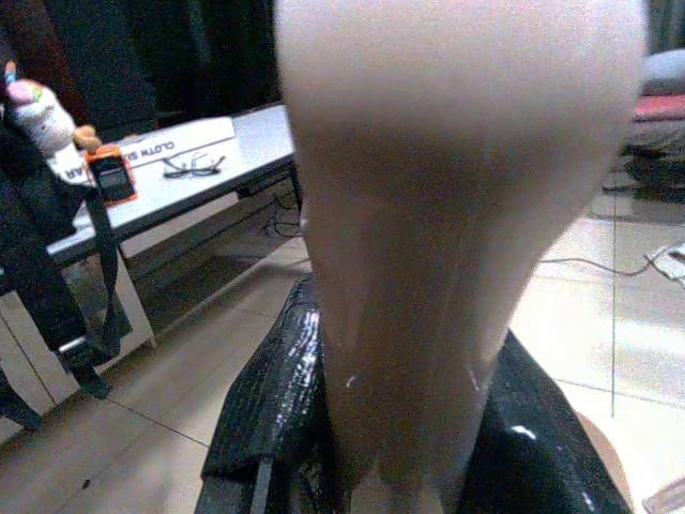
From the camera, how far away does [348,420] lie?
0.056 metres

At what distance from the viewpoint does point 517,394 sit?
0.191 feet

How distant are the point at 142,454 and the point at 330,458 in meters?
1.084

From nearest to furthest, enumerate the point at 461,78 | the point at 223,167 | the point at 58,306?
1. the point at 461,78
2. the point at 58,306
3. the point at 223,167

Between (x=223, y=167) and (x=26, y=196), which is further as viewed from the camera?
(x=223, y=167)

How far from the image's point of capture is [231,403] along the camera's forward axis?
0.200ft

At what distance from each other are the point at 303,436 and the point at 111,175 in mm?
714

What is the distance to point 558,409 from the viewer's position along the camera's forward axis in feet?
0.193

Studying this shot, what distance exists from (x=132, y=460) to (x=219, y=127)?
2.578ft

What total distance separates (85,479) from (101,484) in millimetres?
48

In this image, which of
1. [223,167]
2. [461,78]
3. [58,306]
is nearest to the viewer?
[461,78]

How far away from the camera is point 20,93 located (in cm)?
51.0

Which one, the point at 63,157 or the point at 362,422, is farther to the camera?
the point at 63,157

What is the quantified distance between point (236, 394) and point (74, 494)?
1099 mm

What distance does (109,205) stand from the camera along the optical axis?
66.0 cm

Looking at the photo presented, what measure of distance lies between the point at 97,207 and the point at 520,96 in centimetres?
62.7

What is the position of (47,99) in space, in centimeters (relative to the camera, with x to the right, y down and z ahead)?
(-37.7, -20.1, 54.7)

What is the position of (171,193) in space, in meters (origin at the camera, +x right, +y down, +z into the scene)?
(-0.273, -0.100, 0.683)

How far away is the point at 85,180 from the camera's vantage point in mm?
623

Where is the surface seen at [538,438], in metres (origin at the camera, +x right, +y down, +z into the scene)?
(0.025, 0.023, 0.054)

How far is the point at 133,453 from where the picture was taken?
0.967 m

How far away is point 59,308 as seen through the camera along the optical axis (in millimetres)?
441

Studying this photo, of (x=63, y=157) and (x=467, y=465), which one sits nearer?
(x=467, y=465)
